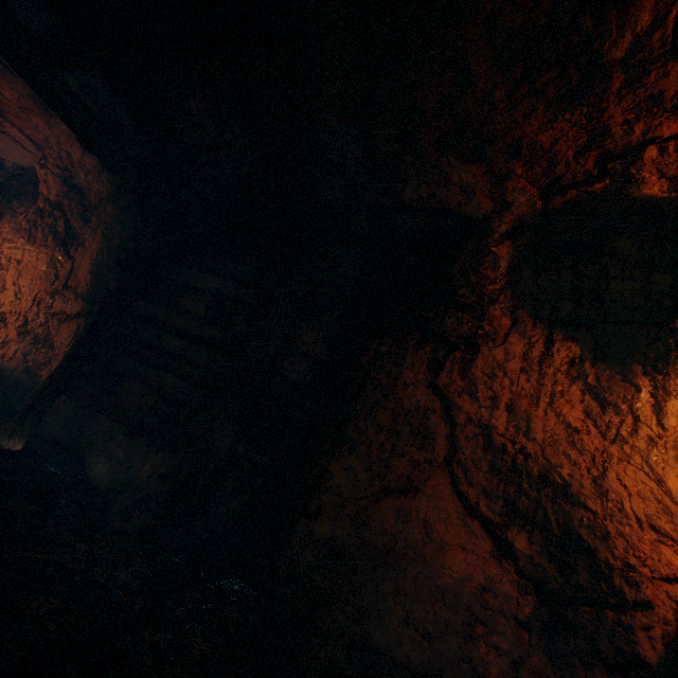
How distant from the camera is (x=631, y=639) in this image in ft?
9.45

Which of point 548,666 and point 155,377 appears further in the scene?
point 155,377

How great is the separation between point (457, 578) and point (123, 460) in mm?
4141

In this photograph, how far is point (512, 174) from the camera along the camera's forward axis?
10.8ft

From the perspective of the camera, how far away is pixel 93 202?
6.41 meters

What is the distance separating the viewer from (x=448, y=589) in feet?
10.8

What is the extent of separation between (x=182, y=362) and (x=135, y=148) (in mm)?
3517

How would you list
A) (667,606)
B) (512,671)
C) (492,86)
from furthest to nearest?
(512,671) → (667,606) → (492,86)

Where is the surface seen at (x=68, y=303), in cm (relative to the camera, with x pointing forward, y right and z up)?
(579, -462, 61)

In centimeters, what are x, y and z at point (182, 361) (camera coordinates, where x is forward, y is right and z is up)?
(484, -223, -33)

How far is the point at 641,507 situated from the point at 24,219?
10.2 meters

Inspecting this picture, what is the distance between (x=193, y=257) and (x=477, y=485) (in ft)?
15.8

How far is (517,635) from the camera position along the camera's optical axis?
10.4 ft

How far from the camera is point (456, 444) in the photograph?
3697mm

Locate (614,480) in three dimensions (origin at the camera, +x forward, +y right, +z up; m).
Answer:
(3.17, 2.58, -1.32)

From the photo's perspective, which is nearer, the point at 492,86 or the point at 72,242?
the point at 492,86

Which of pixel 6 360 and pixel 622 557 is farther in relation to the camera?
pixel 6 360

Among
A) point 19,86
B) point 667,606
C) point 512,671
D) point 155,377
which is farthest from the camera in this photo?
point 19,86

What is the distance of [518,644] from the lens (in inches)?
124

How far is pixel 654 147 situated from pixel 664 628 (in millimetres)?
3933

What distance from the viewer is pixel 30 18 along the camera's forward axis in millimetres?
3971

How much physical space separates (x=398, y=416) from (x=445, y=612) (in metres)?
1.86

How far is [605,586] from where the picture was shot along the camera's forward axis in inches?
118
